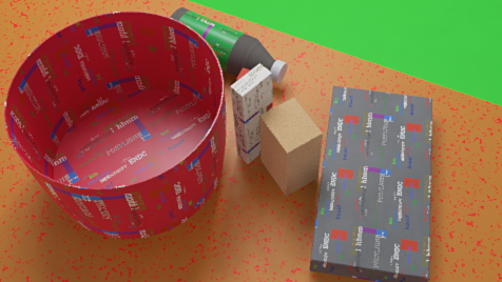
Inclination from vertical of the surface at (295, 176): 0°
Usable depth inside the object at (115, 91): 15.3 cm
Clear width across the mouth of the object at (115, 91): 24.5 cm
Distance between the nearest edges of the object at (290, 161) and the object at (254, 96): 0.9 cm
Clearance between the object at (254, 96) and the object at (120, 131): 0.8 cm
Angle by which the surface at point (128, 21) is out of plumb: 0°
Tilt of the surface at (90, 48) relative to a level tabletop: 88°
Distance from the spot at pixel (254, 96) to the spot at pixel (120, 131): 23.6 cm
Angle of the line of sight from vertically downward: 31°
